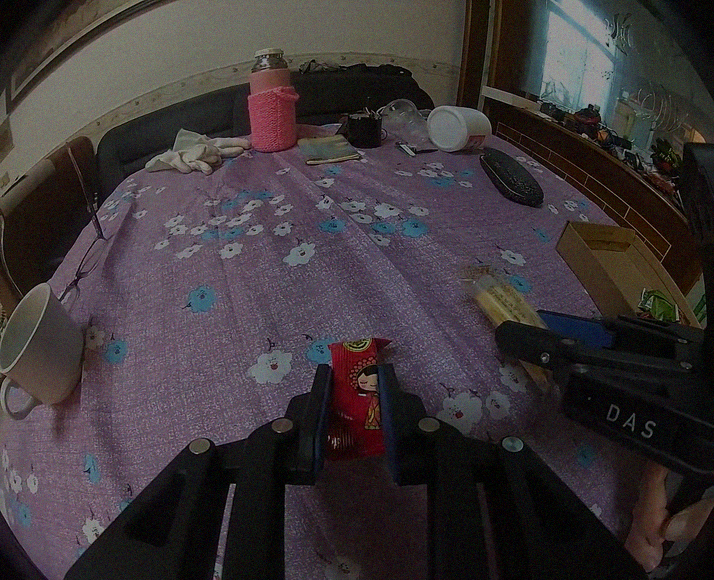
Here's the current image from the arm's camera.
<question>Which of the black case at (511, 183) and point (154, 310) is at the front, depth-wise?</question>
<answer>point (154, 310)</answer>
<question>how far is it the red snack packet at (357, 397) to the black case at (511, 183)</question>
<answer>approx. 33.1 cm</answer>
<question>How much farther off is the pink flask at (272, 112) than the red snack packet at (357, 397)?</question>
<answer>approx. 23.5 cm</answer>
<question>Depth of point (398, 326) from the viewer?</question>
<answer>approx. 17.3 cm</answer>
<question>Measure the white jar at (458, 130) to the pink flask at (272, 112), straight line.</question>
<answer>approx. 30.2 cm</answer>
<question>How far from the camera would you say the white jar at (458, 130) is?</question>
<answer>approx. 37.0 cm</answer>
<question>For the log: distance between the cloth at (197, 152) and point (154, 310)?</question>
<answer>approx. 30.8 cm</answer>
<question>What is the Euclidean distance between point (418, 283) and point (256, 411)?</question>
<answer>approx. 14.0 cm</answer>
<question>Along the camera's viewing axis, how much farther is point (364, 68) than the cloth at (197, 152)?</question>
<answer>approx. 75.0 cm</answer>
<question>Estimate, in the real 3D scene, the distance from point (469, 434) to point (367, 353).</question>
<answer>approx. 7.4 cm</answer>
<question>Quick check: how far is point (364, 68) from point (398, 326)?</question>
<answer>approx. 156.8 cm</answer>
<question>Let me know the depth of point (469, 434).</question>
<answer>approx. 12.7 cm</answer>
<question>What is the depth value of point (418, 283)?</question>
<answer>approx. 19.8 cm</answer>
